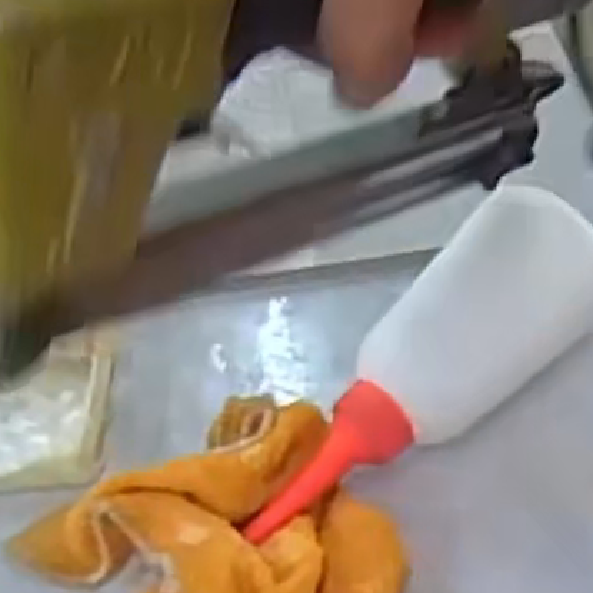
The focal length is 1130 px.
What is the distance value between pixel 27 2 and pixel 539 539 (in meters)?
0.273

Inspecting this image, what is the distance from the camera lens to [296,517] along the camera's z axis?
38.8 centimetres

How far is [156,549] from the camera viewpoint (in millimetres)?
382

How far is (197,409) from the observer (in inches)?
17.92

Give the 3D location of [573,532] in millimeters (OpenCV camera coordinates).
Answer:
(97, 82, 394)

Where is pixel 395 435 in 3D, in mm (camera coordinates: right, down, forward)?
(35, 49, 403)

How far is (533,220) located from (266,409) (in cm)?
12.1

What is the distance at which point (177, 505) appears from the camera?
389mm

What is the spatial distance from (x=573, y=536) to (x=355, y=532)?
0.078 m

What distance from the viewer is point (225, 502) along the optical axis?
0.388 m

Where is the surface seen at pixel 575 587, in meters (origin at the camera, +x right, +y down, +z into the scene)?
(0.094, 0.097, 0.380)

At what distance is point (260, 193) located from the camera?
33.3cm

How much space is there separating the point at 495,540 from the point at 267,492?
80mm

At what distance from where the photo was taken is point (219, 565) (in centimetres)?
36.9

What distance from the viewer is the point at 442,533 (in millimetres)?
398

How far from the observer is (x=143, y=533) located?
15.33 inches
